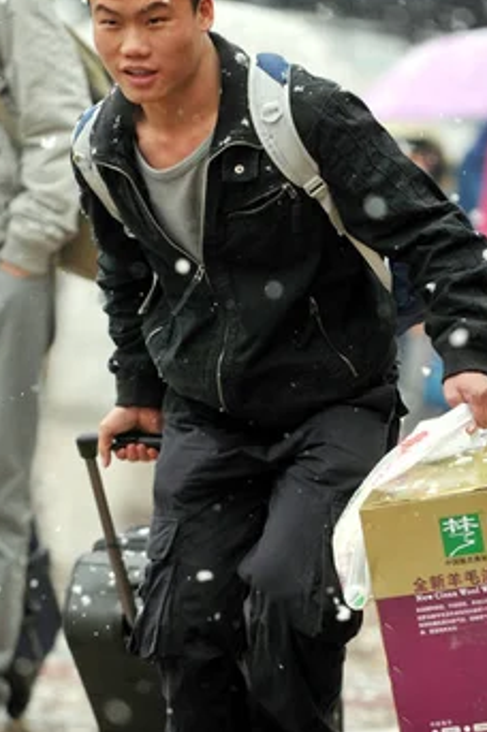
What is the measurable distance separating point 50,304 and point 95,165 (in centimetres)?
373

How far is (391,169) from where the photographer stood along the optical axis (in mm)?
10138

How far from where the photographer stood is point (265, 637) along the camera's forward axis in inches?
409

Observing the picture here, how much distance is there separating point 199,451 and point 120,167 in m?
0.66

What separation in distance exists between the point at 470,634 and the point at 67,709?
6.14 m

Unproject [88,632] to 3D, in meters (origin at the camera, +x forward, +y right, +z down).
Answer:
(11.81, -0.35, 0.60)

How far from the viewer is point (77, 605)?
39.0 feet

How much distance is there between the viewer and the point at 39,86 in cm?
1407

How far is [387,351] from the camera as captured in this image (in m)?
10.8

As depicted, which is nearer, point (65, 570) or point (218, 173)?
point (218, 173)

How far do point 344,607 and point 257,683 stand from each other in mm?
332

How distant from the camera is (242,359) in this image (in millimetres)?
10446

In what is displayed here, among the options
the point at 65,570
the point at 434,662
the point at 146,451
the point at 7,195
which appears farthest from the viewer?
the point at 65,570

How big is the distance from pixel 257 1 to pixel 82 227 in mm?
35900

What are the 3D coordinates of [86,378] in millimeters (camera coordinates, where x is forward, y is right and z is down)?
(53717, -1602, 131)

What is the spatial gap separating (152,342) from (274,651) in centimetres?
85

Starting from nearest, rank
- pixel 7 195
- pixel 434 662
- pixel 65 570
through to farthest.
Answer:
pixel 434 662 → pixel 7 195 → pixel 65 570

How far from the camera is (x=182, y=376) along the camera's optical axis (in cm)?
1073

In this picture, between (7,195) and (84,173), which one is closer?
(84,173)

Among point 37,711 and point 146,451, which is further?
point 37,711

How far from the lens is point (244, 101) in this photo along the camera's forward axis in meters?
10.4

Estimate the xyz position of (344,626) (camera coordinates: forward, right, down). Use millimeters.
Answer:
(10339, 199, 512)

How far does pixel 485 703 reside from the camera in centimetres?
927
